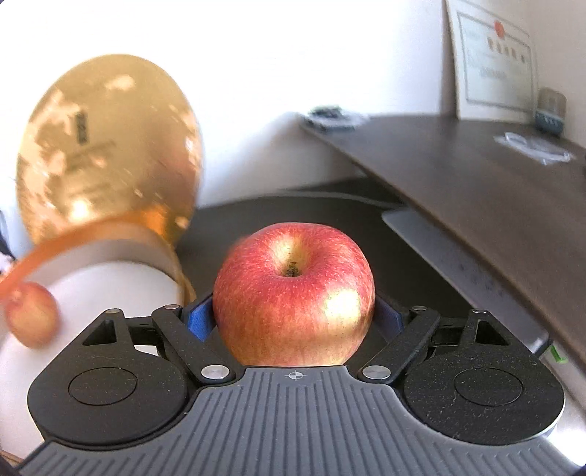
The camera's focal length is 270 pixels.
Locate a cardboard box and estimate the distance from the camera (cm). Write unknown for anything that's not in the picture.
unknown
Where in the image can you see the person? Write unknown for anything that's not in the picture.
unknown
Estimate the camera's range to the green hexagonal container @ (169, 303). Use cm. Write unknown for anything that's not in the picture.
unknown
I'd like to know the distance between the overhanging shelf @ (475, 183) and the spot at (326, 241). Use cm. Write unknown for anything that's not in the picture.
Somewhere around 19.4 cm.
